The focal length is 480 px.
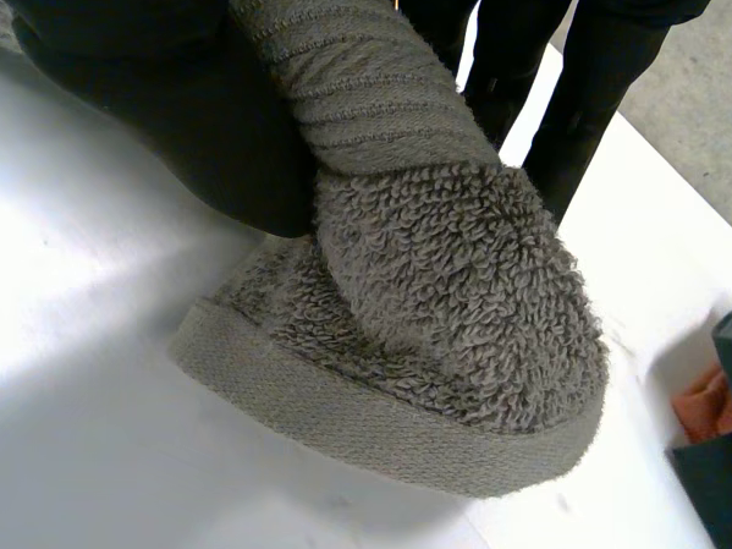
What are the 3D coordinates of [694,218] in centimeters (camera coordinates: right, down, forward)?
(33.0, -5.6, 47.7)

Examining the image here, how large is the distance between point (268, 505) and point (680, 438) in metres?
0.220

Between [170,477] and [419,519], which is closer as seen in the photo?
[170,477]

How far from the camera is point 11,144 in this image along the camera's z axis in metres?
0.150

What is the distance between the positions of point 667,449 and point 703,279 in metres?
0.213

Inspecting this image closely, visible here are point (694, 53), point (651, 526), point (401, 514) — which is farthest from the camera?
point (694, 53)

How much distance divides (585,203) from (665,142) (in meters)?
0.288

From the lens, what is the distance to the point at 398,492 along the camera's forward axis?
0.505 ft

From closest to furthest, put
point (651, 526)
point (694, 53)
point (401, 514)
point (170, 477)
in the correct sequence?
point (170, 477), point (401, 514), point (651, 526), point (694, 53)

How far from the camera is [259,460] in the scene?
0.138m

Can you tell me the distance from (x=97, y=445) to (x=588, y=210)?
0.331 metres

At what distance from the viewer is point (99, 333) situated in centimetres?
13.4

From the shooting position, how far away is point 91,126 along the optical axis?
16.8 centimetres

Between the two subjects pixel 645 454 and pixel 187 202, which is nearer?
pixel 187 202

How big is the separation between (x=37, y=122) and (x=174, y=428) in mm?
112

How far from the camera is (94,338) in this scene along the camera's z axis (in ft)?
0.435

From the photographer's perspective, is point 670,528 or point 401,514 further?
point 670,528

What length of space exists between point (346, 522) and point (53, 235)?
4.76 inches

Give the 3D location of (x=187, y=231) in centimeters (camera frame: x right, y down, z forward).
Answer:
(-6.1, -1.5, 16.6)

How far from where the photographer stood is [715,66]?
0.495 meters

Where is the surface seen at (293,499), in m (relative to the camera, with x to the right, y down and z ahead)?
(-0.020, 0.063, 0.136)

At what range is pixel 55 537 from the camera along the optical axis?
10.7 cm

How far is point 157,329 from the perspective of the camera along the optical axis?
14.3 cm
